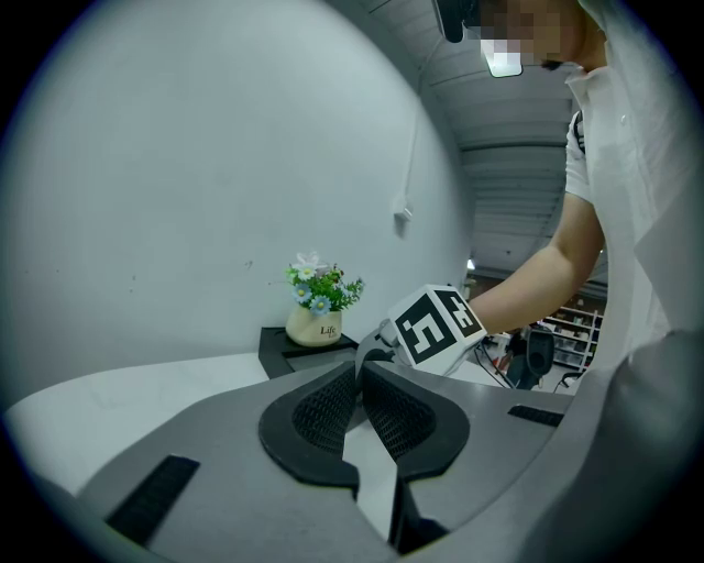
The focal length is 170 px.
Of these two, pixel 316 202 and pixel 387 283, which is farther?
pixel 387 283

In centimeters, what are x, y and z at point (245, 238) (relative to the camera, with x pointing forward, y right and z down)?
(32.3, -23.8, -9.5)

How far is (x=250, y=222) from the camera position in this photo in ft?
1.061

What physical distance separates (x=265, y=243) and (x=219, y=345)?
0.263m

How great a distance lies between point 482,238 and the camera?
122.58 inches

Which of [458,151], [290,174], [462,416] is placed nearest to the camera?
[462,416]

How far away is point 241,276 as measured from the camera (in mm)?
330

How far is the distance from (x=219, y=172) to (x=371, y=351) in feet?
1.456

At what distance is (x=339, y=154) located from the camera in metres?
0.438

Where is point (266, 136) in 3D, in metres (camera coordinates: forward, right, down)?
(0.293, -0.206, -0.343)

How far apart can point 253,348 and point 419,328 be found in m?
0.401

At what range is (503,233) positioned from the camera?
101.84 inches

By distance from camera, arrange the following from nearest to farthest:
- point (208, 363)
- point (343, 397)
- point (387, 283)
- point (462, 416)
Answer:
point (462, 416) → point (343, 397) → point (208, 363) → point (387, 283)

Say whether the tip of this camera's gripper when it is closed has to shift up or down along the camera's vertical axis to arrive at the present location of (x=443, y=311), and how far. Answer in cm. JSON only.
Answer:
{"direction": "up", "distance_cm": 2.7}

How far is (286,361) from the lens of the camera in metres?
0.243

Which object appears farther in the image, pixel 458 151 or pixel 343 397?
pixel 458 151

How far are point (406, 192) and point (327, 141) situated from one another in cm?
44.5

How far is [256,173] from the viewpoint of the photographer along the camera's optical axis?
12.02 inches

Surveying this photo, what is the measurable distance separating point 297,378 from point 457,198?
5.901ft

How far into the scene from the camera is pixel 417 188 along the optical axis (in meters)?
0.776

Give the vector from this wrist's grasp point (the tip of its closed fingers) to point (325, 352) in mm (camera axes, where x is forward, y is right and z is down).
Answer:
(240, -72, 105)

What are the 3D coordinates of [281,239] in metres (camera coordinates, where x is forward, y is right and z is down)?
(0.380, -0.177, -0.103)

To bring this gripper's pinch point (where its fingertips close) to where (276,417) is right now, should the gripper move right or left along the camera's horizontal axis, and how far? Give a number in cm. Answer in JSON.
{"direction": "left", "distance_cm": 3.7}

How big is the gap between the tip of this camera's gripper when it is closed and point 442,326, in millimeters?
74

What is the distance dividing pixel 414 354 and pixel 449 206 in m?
1.420

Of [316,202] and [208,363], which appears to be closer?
[208,363]

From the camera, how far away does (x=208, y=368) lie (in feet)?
0.809
